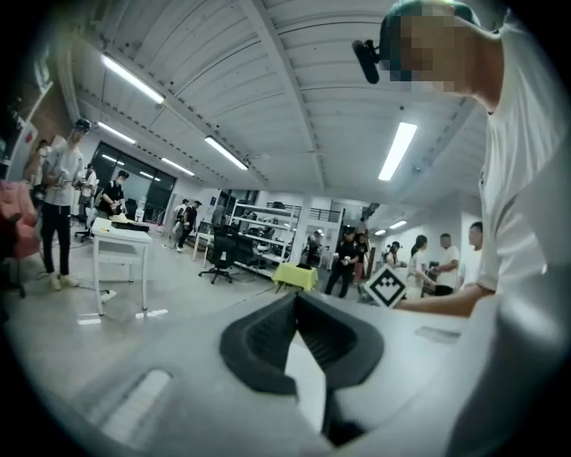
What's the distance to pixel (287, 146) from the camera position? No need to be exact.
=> I'd estimate 2.5 m.
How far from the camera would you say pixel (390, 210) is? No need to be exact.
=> Somewhere near 3.9 m.
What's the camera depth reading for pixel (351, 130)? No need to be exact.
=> Roughly 1.7 m from the viewpoint.
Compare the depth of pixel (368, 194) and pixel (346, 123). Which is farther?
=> I'd go with pixel (368, 194).
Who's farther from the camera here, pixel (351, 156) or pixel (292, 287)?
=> That would be pixel (292, 287).
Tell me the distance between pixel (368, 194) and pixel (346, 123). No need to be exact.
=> It's about 2.3 m.
